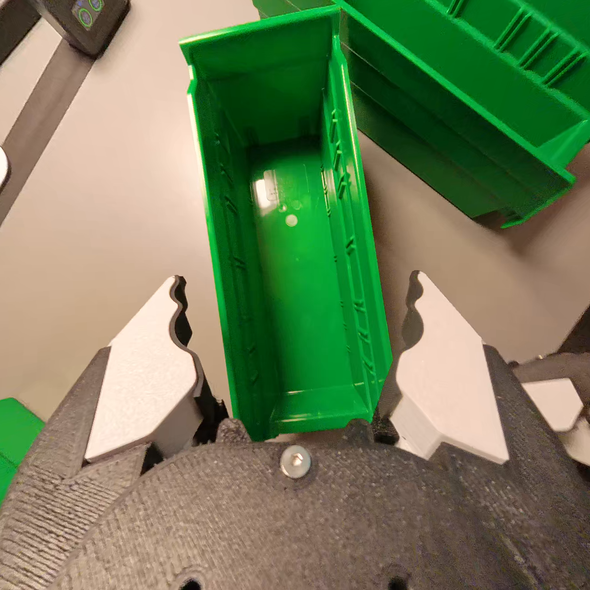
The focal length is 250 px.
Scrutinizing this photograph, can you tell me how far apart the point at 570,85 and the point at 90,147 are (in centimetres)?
44.0

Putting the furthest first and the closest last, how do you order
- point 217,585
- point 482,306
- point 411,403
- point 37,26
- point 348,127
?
point 37,26
point 482,306
point 348,127
point 411,403
point 217,585

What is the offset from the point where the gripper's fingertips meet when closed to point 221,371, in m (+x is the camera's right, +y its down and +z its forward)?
(-0.079, 0.098, 0.112)

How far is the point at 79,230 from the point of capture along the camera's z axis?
0.274m

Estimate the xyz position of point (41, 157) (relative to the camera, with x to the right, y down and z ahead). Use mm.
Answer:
(-282, -153, 276)

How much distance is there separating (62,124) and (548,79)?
0.459 meters

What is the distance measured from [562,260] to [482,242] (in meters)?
0.077

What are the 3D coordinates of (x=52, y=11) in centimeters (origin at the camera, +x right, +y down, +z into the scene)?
(-22.2, -25.9, 22.6)

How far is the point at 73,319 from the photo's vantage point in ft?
0.902

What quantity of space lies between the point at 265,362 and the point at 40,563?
0.170 meters

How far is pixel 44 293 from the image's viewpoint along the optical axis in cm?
27.7

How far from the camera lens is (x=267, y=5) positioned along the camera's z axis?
0.198 m

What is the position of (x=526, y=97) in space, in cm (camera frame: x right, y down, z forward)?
(19.1, -16.3, 20.4)

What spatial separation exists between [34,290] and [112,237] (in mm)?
109

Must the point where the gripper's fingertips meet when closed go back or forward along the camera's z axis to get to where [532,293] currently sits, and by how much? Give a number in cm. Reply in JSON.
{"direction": "forward", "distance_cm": 9.1}

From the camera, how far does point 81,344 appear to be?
27.4 cm

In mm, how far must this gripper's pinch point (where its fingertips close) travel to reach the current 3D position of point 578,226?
293

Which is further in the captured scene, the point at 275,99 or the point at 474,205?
the point at 474,205

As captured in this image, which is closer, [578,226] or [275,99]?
[275,99]

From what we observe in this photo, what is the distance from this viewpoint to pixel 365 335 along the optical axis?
171mm

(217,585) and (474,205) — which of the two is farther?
(474,205)

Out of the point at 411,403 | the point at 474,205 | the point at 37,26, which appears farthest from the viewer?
the point at 37,26

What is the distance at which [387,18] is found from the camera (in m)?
0.225

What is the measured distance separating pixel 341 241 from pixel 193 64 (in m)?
0.152

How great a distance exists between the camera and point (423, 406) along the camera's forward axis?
64mm

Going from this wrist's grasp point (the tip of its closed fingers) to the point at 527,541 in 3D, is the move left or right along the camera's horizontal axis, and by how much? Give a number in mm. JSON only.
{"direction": "right", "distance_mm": 40}

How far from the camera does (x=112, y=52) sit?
0.886 feet
